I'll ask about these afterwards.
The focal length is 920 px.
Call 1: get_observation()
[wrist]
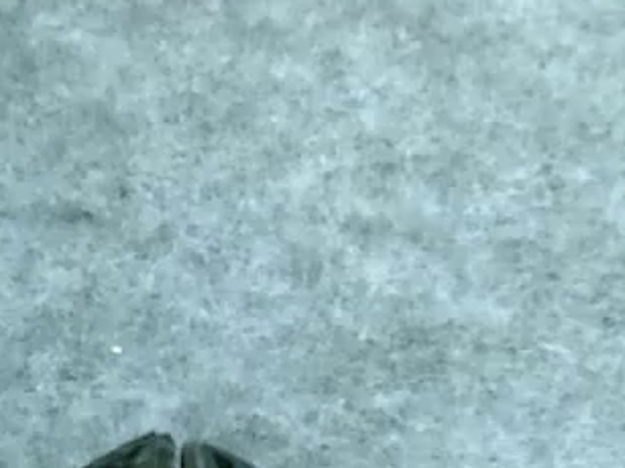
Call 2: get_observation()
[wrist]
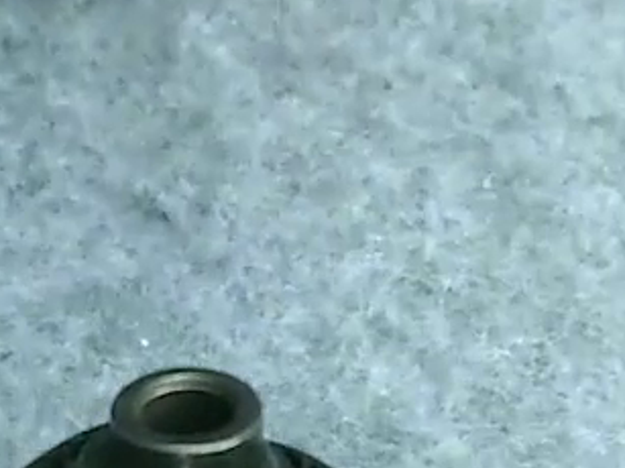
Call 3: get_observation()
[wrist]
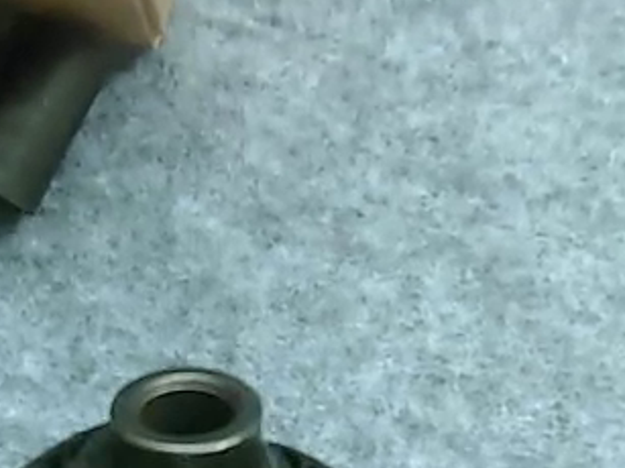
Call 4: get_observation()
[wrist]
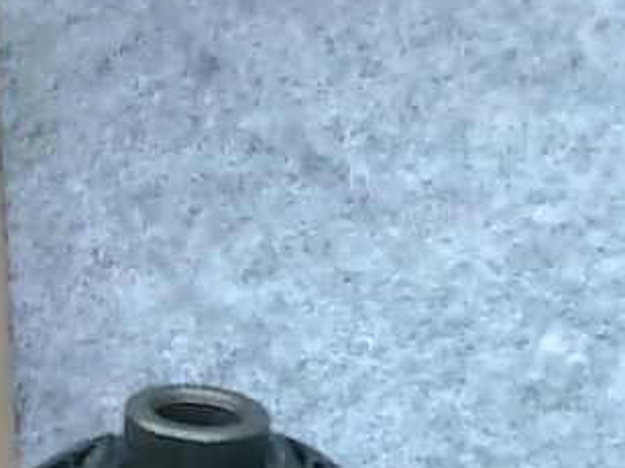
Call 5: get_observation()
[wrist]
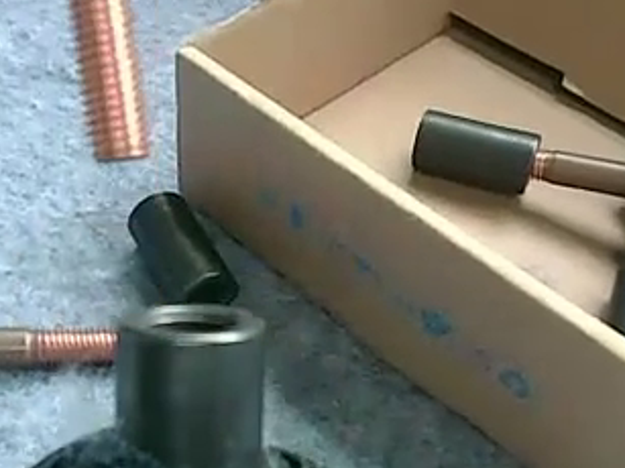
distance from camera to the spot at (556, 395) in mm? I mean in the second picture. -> The depth is 170 mm.
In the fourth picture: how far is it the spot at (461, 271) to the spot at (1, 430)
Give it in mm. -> Roughly 103 mm.
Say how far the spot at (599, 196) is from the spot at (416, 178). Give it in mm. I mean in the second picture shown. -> They're about 34 mm apart.
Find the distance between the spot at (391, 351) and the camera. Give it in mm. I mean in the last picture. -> That's 233 mm.
